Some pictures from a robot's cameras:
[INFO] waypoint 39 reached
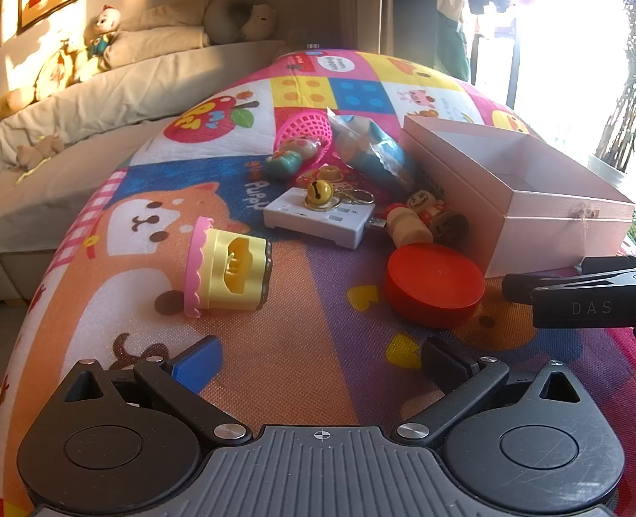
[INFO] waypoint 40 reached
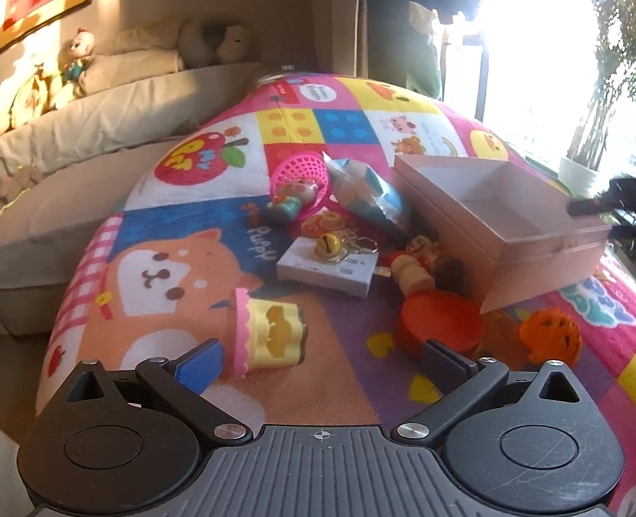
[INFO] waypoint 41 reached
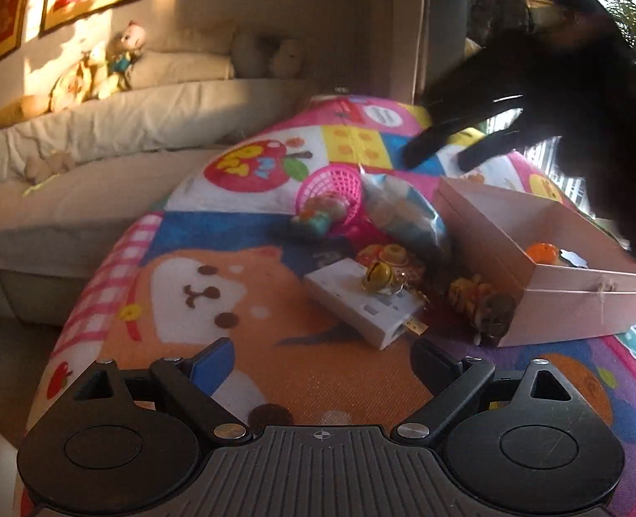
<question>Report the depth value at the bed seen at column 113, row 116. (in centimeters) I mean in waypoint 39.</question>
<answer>Relative to the camera, the bed seen at column 113, row 116 sits at a depth of 99.4 cm.</answer>
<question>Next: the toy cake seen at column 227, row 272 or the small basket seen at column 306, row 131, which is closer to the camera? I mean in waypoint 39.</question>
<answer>When the toy cake seen at column 227, row 272 and the small basket seen at column 306, row 131 are compared by distance to the camera, the closer is the toy cake.</answer>
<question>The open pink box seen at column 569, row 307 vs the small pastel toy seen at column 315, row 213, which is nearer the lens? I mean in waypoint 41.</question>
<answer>When the open pink box seen at column 569, row 307 and the small pastel toy seen at column 315, row 213 are compared by distance to the camera, the closer is the open pink box.</answer>
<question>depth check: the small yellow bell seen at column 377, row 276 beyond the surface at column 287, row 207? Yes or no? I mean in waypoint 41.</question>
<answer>No.</answer>
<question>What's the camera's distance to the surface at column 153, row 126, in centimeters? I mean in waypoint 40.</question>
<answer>The camera is separated from the surface at column 153, row 126 by 101.6 cm.</answer>
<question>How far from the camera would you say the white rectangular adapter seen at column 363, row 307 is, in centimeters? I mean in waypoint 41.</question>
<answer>In camera coordinates, the white rectangular adapter seen at column 363, row 307 has a depth of 19.6 cm.</answer>
